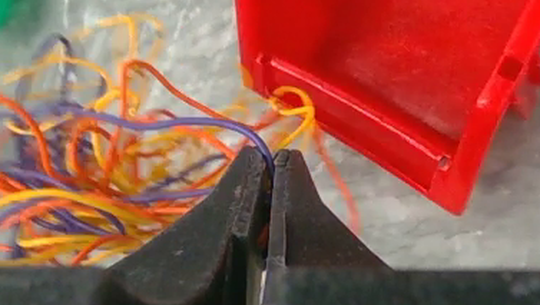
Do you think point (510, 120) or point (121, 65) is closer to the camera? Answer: point (510, 120)
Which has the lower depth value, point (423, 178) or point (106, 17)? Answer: point (423, 178)
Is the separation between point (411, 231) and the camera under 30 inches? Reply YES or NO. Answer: YES
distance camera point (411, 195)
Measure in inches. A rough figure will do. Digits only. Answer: 12
